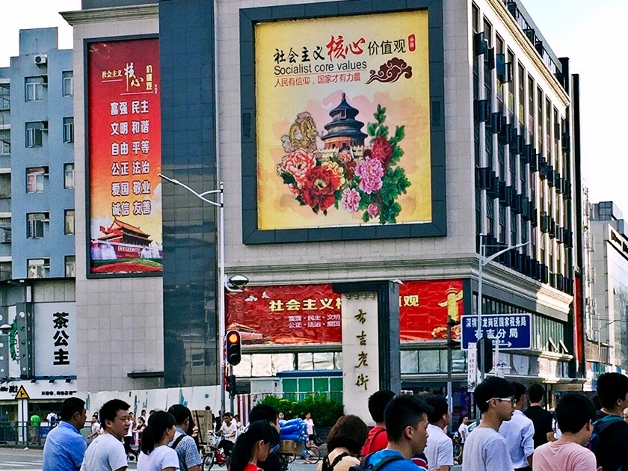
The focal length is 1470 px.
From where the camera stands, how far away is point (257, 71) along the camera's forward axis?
222 ft

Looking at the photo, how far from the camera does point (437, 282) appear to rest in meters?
65.7

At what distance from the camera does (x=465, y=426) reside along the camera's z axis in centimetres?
4361

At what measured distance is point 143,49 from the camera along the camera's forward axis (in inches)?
2870

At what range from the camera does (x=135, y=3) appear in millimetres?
74027

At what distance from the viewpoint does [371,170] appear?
65470 millimetres

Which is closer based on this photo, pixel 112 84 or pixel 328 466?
pixel 328 466

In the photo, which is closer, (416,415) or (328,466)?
(416,415)

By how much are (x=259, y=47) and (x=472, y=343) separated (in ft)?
68.3

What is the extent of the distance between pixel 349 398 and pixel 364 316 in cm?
361

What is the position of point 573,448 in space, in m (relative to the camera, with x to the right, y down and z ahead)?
(1.51, 1.24, 8.47)

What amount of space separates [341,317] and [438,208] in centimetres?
648

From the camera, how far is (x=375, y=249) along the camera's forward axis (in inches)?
2597

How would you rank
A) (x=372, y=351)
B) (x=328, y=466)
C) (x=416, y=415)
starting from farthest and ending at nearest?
(x=372, y=351), (x=328, y=466), (x=416, y=415)

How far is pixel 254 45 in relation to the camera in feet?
223

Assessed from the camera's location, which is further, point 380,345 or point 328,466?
point 380,345

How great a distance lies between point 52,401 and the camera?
78629mm

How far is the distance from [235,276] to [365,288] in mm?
8656

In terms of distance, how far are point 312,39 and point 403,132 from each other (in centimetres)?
612

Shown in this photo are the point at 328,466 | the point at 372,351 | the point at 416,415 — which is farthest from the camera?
the point at 372,351

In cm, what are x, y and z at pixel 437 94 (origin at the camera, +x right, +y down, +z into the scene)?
(550, -624, 6511)

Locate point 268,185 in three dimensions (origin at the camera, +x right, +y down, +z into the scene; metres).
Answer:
(-2.06, -2.25, 66.93)

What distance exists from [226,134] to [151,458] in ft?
184
